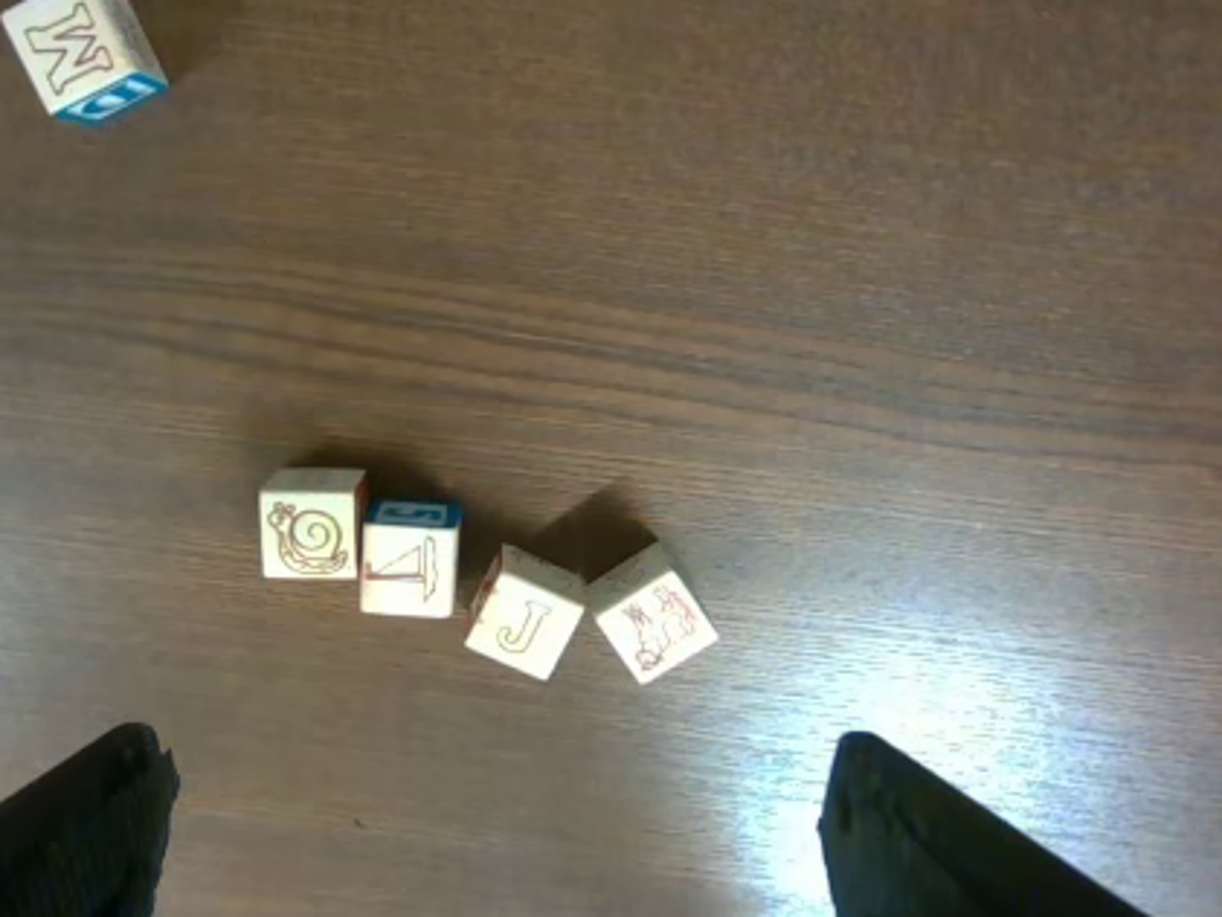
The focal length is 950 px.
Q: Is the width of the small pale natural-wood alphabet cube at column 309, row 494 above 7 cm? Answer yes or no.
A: no
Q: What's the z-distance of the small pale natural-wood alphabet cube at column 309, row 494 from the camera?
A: Somewhere near 29.8 cm.
